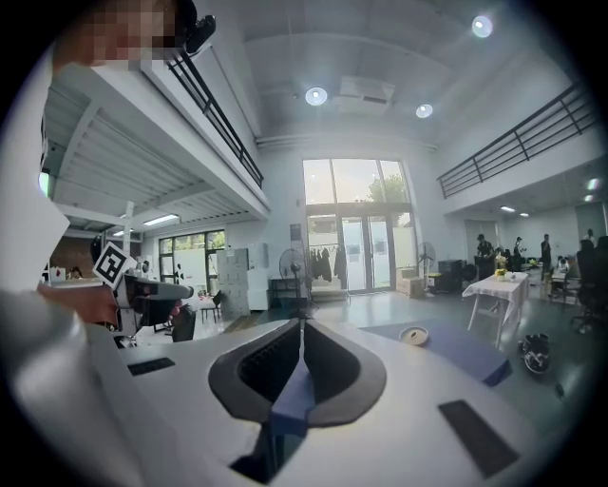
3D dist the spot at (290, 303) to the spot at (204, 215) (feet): 11
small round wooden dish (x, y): (414, 336)
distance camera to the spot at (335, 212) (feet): 14
